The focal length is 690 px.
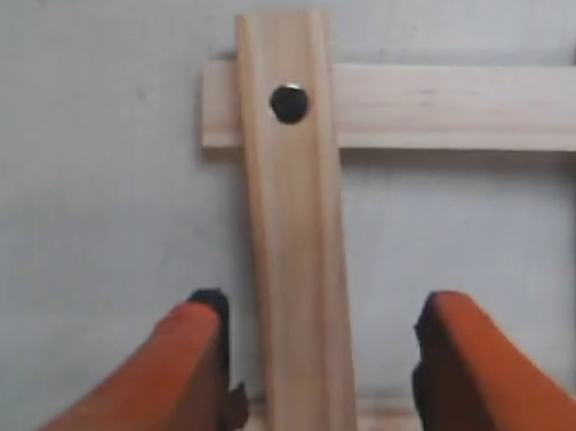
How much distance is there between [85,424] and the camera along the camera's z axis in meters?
0.079

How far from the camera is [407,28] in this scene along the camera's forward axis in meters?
0.145

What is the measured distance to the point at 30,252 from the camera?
146mm

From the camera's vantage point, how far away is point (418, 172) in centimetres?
15.2

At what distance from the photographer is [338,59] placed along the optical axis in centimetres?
14.5

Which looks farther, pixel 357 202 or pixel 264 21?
pixel 357 202

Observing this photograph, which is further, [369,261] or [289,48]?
[369,261]

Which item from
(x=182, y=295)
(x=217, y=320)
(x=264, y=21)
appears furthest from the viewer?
(x=182, y=295)

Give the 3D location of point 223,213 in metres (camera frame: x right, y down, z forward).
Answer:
(-0.014, -0.001, 0.149)

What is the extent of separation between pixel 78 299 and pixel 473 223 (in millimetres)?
87

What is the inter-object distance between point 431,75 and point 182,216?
2.34 inches

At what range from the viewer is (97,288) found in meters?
0.149

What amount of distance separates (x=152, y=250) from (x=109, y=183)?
0.016 meters

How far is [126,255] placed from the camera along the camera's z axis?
0.487 ft

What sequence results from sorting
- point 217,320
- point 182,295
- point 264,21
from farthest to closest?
1. point 182,295
2. point 264,21
3. point 217,320

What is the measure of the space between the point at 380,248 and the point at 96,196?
61 millimetres

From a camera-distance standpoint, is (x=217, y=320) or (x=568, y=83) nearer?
(x=217, y=320)

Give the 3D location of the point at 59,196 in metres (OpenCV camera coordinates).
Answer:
(-0.046, -0.004, 0.144)

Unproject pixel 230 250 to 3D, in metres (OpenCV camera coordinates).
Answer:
(-0.012, 0.007, 0.150)

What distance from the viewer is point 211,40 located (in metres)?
0.141

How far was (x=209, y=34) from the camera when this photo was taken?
141 mm

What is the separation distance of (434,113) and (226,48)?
45 millimetres

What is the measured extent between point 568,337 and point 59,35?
0.130 m
